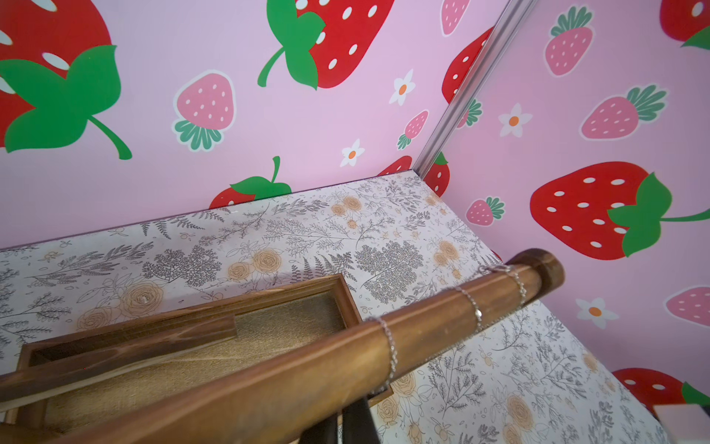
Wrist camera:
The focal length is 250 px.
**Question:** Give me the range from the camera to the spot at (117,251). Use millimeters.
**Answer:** The estimated depth of the spot at (117,251) from the camera is 302 millimetres.

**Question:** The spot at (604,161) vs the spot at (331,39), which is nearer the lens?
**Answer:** Depth-wise, of the spot at (604,161) and the spot at (331,39), the nearer is the spot at (331,39).

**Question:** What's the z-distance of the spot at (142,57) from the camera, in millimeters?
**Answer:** The camera depth at the spot at (142,57) is 240 millimetres.

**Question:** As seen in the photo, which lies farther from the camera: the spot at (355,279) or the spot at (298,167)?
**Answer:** When the spot at (355,279) and the spot at (298,167) are compared by camera distance, the farther is the spot at (298,167).

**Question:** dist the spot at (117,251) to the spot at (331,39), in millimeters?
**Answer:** The distance of the spot at (117,251) from the spot at (331,39) is about 368 millimetres.

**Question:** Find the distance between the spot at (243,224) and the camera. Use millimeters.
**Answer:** From the viewpoint of this photo, the spot at (243,224) is 381 millimetres away.

